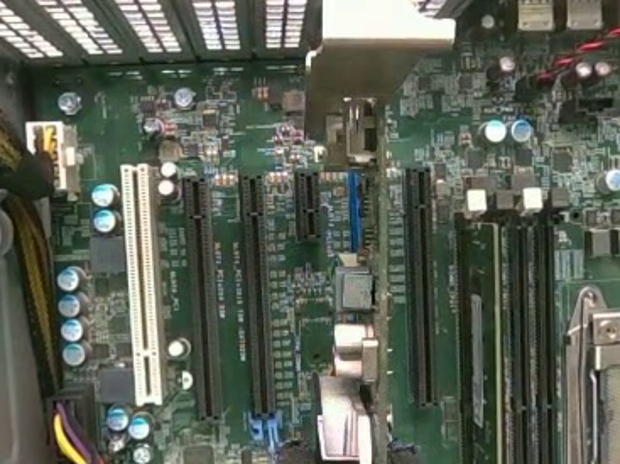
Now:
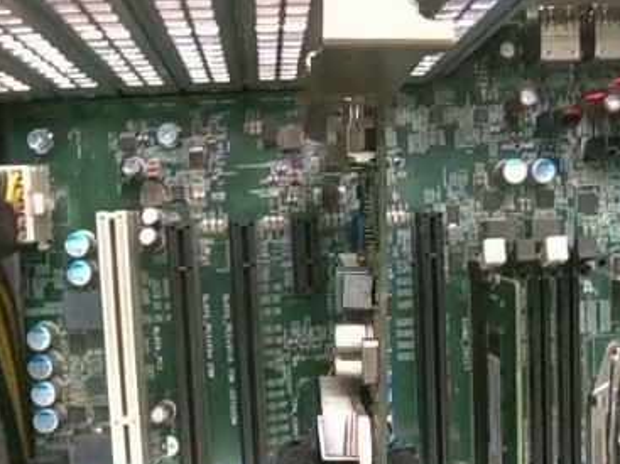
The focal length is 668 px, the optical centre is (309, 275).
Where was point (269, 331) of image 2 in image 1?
[274, 276]
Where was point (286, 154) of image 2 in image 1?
[289, 116]
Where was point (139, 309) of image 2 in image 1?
[157, 255]
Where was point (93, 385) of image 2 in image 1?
[116, 324]
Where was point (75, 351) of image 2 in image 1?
[99, 293]
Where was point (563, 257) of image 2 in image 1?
[538, 206]
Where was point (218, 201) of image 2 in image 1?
[229, 158]
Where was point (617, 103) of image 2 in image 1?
[587, 70]
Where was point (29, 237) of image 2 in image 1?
[62, 185]
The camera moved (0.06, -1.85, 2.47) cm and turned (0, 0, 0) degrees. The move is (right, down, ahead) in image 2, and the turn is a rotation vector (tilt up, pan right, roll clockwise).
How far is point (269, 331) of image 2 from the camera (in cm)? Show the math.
Same point in image 1: (274, 276)
Lens distortion: small
With the camera's turn undone = (274, 276) rotated by (0, 0, 0) degrees = (274, 276)
Shift in y = 276 - 331 = -55 px
Pixels from centre = 276 - 275 = 1 px
Depth = (focal length · move down - pixels from centre · move ahead) / shift = (668 · (-1.85) - 1 · 2.47) / (-55) = (-1235.8 - 2.47) / (-55) = -1238.27 / (-55) = 22.5 cm
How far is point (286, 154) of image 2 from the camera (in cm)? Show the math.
Same point in image 1: (289, 116)
Lens distortion: small
With the camera's turn undone = (289, 116) rotated by (0, 0, 0) degrees = (289, 116)
Shift in y = 116 - 154 = -38 px
Pixels from centre = 116 - 275 = -159 px
Depth = (focal length · move down - pixels from centre · move ahead) / shift = (668 · (-1.85) - (-159) · 2.47) / (-38) = (-1235.8 - (-392.73)) / (-38) = -843.07 / (-38) = 22.2 cm
